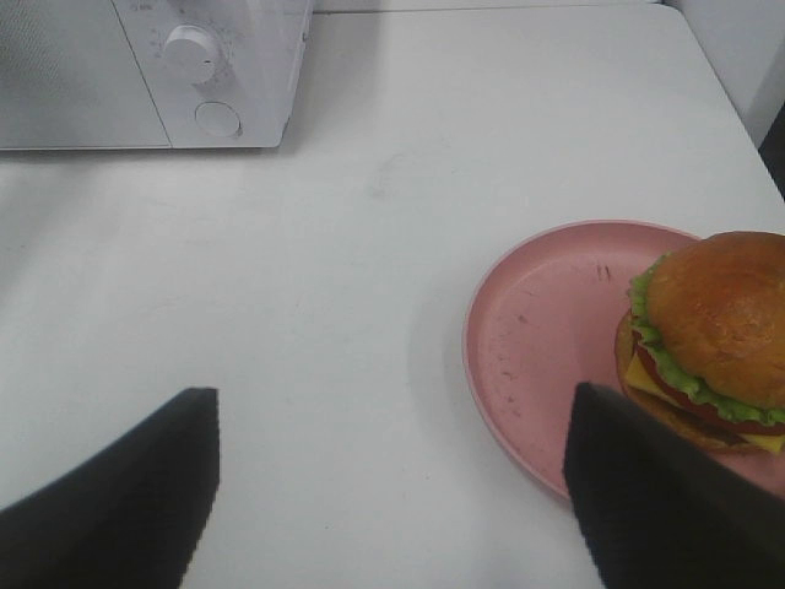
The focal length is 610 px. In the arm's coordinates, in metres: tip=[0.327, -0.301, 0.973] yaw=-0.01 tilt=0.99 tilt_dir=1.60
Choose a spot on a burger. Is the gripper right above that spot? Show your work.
Burger: at (719, 331)
Going straight down, the gripper lands: below the image
Offset right in the image ≈ 0.152 m
Offset up in the image ≈ 0.103 m
Image right, in the arm's axes = (cos(yaw), sin(yaw)) = (cos(-0.01), sin(-0.01)) = (1.000, -0.010)
Image up, in the arm's axes = (-sin(yaw), cos(yaw)) = (0.010, 1.000)
Move = offset right * image right + offset up * image up = 0.152 * (1.000, -0.010) + 0.103 * (0.010, 1.000) = (0.153, 0.101) m
New position = tip + move = (0.327, -0.301) + (0.153, 0.101) = (0.480, -0.200) m
Distance to move = sqrt(0.153^2 + 0.101^2) = 0.183 m
Lined up (within 0.02 m)? 0.183 >= 0.02, so no
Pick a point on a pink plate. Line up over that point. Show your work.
Pink plate: at (541, 331)
Going straight down, the gripper lands: below the image
Offset right in the image ≈ 0.091 m
Offset up in the image ≈ 0.157 m
Image right, in the arm's axes = (cos(yaw), sin(yaw)) = (cos(-0.01), sin(-0.01)) = (1.000, -0.010)
Image up, in the arm's axes = (-sin(yaw), cos(yaw)) = (0.010, 1.000)
Move = offset right * image right + offset up * image up = 0.091 * (1.000, -0.010) + 0.157 * (0.010, 1.000) = (0.093, 0.156) m
New position = tip + move = (0.327, -0.301) + (0.093, 0.156) = (0.420, -0.145) m
Distance to move = sqrt(0.093^2 + 0.156^2) = 0.182 m
Already lined up (within 0.02 m)? 0.182 >= 0.02, so no
